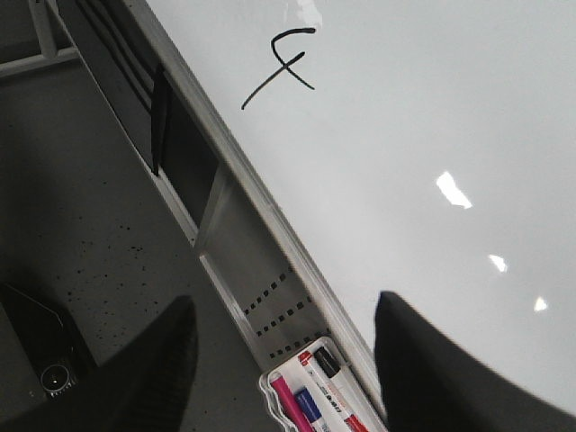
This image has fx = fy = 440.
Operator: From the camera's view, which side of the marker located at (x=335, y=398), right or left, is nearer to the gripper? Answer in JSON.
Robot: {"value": "left"}
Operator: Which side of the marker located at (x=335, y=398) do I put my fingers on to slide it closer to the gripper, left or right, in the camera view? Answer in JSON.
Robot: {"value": "right"}
